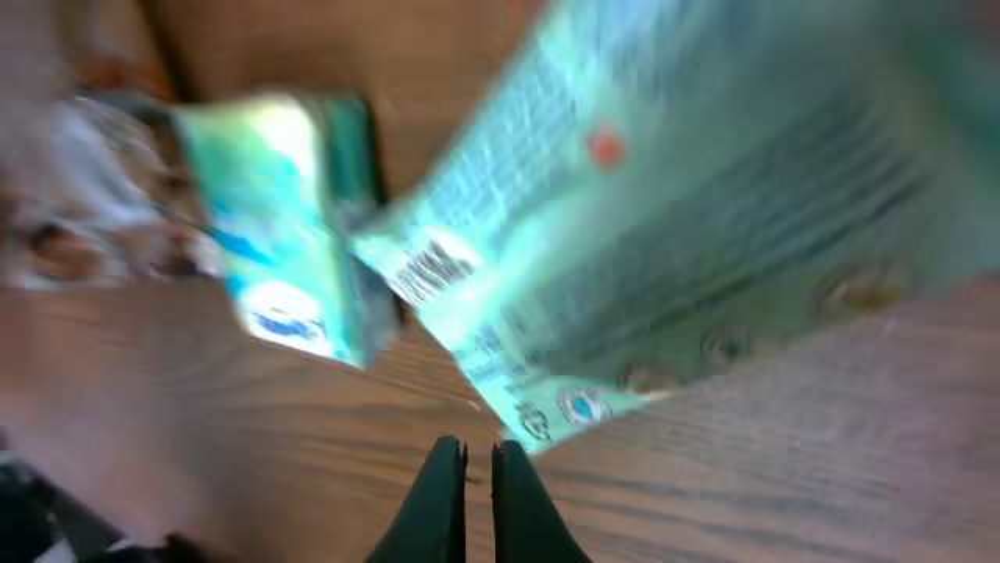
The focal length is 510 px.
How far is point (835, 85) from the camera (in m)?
0.062
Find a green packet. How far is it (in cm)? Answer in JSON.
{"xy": [275, 146], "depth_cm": 12.9}
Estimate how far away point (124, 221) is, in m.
0.182
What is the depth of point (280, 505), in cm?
27.0
